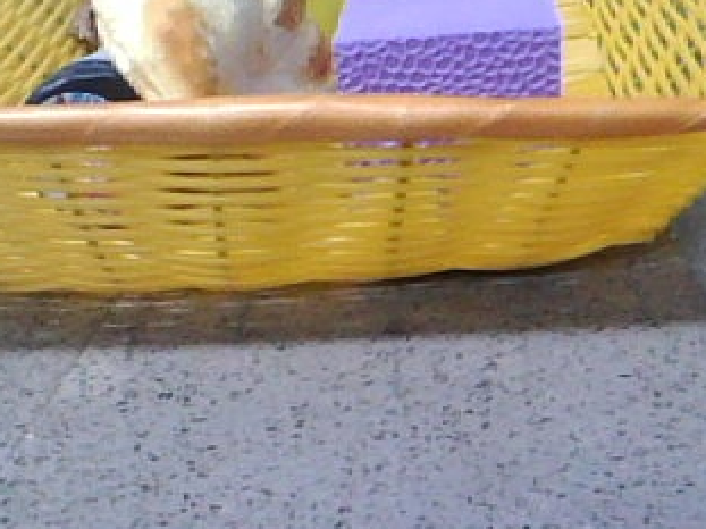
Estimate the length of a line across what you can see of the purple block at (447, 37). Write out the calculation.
Physical size ~ 5.9 cm
Endpoints: (337, 37), (564, 37)
Apparent size = 564 - 337 = 227 px
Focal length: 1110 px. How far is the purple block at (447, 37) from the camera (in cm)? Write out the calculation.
Depth = focal length * physical size / apparent size = 1110 * 5.9 / 227 = 28.9 cm
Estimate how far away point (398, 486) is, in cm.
24.3
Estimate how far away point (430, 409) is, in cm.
26.8
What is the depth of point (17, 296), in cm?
33.0
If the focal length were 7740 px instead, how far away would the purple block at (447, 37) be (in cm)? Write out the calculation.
Depth = focal length * physical size / apparent size = 7740 * 5.9 / 227 = 201.2 cm
